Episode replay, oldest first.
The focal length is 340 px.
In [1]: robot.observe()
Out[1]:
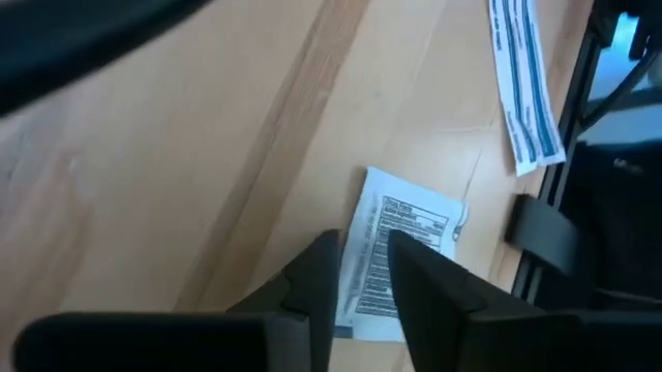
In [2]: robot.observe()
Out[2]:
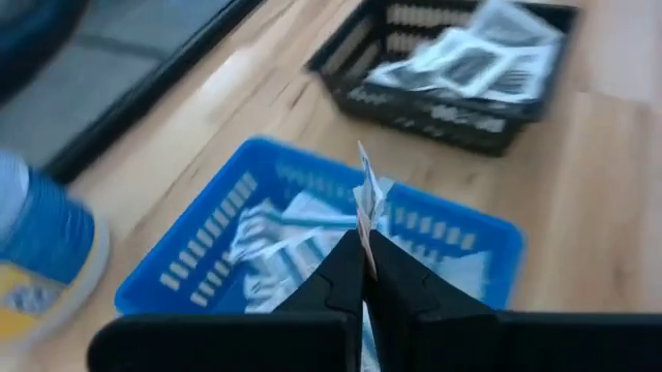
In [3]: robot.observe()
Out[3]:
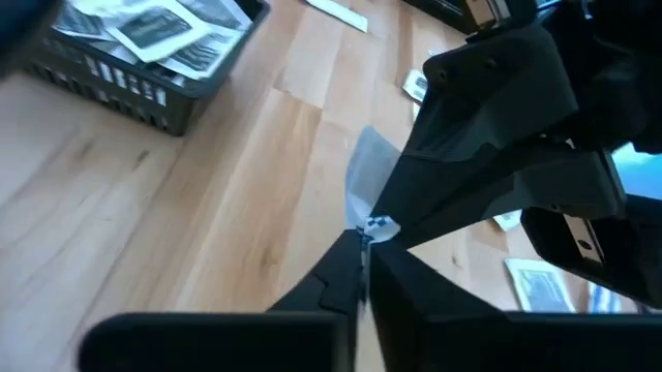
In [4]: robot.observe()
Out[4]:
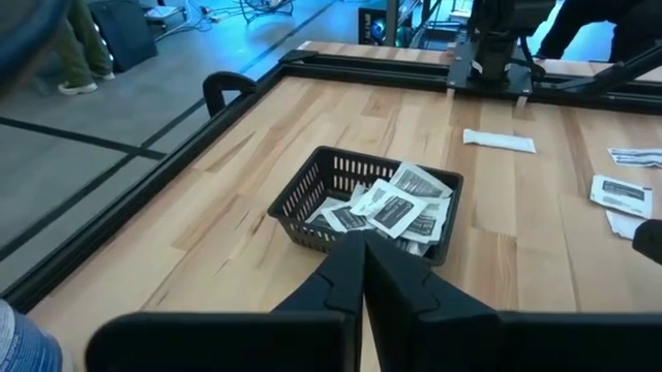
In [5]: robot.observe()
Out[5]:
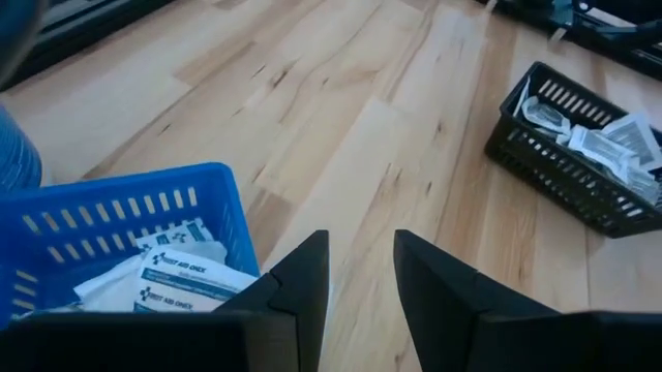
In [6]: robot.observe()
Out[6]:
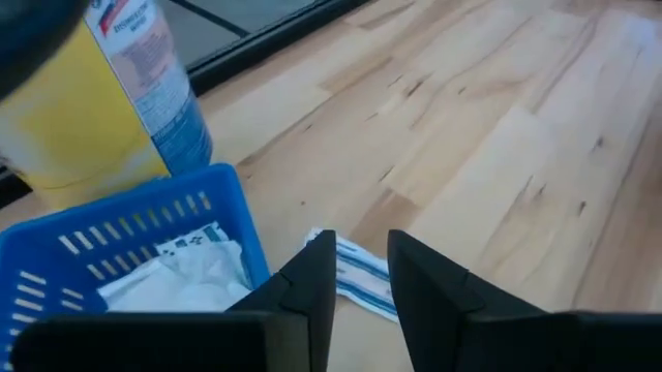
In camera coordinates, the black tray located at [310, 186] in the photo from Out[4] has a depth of thirty-six centimetres.
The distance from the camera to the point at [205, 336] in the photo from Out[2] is four centimetres.
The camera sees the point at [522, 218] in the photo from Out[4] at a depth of thirty-five centimetres.
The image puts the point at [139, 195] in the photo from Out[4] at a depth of forty centimetres.
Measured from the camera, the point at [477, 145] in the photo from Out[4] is forty-five centimetres away.
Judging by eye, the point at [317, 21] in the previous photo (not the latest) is thirty-nine centimetres from the camera.
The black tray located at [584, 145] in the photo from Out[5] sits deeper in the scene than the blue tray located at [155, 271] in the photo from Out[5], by fourteen centimetres.
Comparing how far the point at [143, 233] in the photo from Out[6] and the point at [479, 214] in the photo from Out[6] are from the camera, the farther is the point at [479, 214] in the photo from Out[6].
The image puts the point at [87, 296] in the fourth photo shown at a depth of thirty-two centimetres.
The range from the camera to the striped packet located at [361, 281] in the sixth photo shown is twenty centimetres.
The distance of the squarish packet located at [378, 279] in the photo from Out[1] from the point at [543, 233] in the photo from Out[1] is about eight centimetres.
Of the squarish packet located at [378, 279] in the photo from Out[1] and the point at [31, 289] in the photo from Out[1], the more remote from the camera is the squarish packet located at [378, 279] in the photo from Out[1].
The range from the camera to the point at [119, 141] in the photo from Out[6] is seventeen centimetres.
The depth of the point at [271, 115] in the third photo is twenty-five centimetres.
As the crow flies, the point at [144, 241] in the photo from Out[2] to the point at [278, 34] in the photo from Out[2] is twenty-six centimetres.
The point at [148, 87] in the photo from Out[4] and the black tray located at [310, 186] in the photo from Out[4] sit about three hundred centimetres from each other.
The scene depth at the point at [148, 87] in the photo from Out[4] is two hundred seventy-nine centimetres.
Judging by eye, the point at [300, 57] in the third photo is thirty centimetres from the camera.
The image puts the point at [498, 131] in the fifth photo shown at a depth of twenty-nine centimetres.
